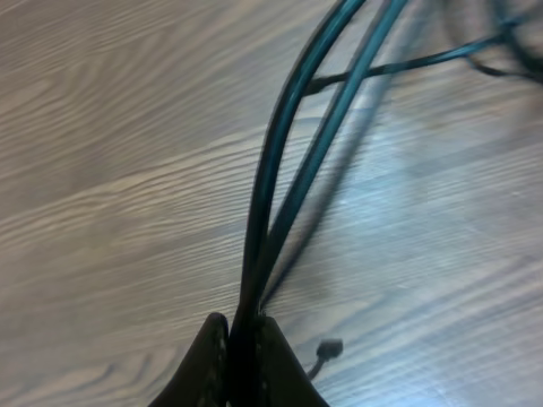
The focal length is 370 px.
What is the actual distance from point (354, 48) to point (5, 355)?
0.43 m

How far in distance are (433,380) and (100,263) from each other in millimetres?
299

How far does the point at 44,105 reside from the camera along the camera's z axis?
0.35 m

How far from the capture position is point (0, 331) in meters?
0.34

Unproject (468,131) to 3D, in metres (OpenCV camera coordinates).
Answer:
(0.155, -0.057, 0.299)

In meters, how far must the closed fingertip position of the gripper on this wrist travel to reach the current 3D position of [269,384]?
0.04

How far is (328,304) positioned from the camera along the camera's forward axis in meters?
0.30

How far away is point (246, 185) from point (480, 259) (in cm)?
19.4

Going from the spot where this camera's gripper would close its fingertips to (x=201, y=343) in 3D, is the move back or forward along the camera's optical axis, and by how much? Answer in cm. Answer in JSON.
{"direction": "back", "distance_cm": 2.1}

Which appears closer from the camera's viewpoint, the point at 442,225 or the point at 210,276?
the point at 442,225

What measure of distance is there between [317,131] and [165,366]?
244 mm

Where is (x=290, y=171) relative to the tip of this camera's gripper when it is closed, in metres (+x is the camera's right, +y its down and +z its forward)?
(0.023, -0.061, 0.220)

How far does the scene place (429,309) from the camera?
0.967 feet

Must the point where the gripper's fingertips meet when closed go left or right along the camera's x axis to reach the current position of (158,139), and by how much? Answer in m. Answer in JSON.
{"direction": "left", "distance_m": 0.096}

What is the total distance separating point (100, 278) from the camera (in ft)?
1.09

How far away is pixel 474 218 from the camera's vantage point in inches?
11.60

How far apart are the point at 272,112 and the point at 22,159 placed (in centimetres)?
25.3

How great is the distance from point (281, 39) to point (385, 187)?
0.513 feet

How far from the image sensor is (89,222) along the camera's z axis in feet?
1.10

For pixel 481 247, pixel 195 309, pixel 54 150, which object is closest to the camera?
pixel 481 247

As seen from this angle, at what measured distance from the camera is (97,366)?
327 mm

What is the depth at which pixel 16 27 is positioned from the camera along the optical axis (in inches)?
14.15

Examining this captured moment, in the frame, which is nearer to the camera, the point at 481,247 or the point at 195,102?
the point at 481,247

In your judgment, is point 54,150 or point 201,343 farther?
point 54,150

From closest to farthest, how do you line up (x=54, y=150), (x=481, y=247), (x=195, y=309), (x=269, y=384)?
(x=269, y=384) → (x=481, y=247) → (x=195, y=309) → (x=54, y=150)

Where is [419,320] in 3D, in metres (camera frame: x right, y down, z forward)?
(0.115, 0.092, 0.295)

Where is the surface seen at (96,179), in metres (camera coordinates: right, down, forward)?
(-0.166, -0.023, 0.337)
